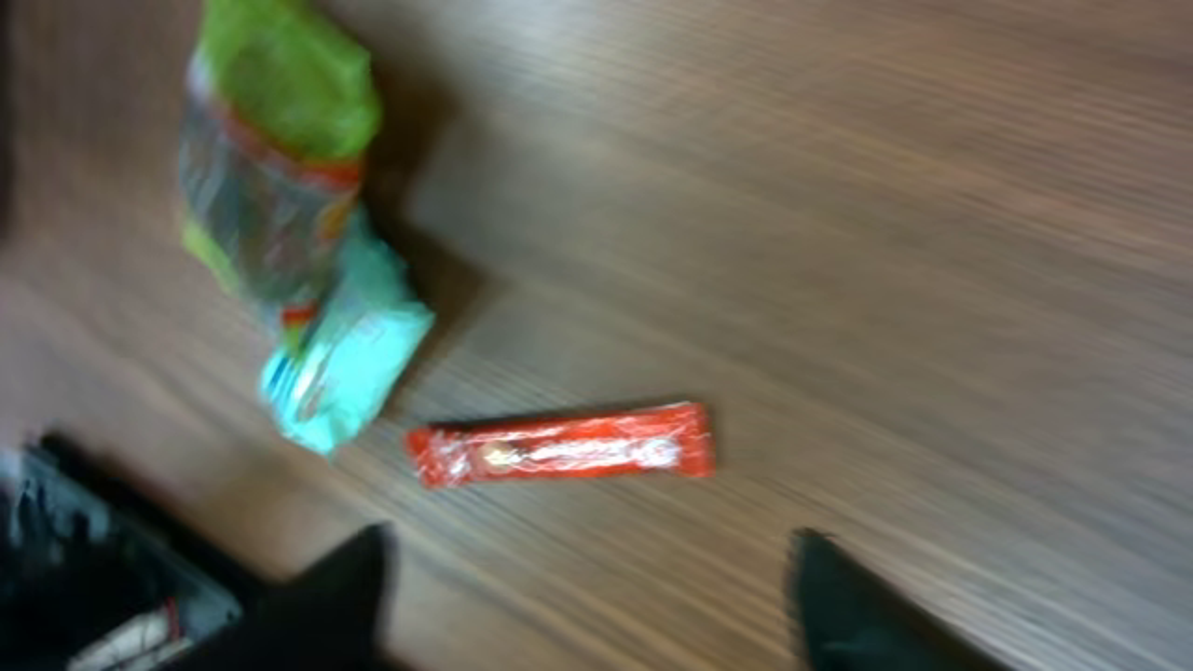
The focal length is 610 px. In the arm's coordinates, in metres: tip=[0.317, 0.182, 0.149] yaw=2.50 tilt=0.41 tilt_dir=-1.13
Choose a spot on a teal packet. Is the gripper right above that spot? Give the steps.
Teal packet: pixel (325, 388)
Where the gripper would land: (737, 331)
Error right in the image ≈ -0.188 m
Error up in the image ≈ -0.038 m
Image right, in the arm's axes = (cos(yaw), sin(yaw)) = (cos(2.50), sin(2.50)) = (-0.801, 0.598)
Image up, in the arm's axes = (-sin(yaw), cos(yaw)) = (-0.598, -0.801)
Move = error right × image right + error up × image up = -0.188 × (-0.801, 0.598) + (-0.038) × (-0.598, -0.801) = (0.173, -0.082) m
Goal = tip + move = (0.317, 0.182) + (0.173, -0.082) = (0.490, 0.100) m
Distance to move = √(0.173² + (-0.082)²) = 0.191 m
Lined up (within 0.02 m)? 0.191 ≥ 0.02, so no
